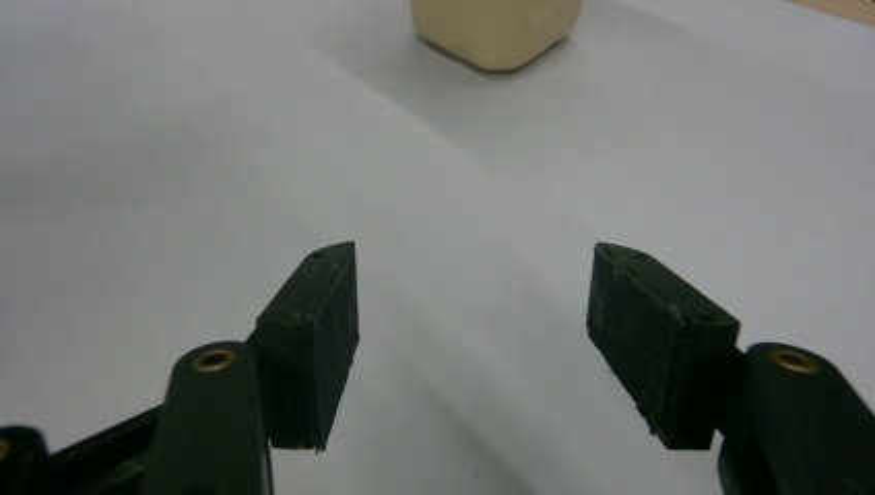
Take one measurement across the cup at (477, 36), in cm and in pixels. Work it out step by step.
Physical size ~ 8.6 cm
Endpoints: (419, 36), (566, 36)
Apparent size = 566 - 419 = 147 px
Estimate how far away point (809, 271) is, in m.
0.177
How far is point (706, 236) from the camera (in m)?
0.189
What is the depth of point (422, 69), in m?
0.263
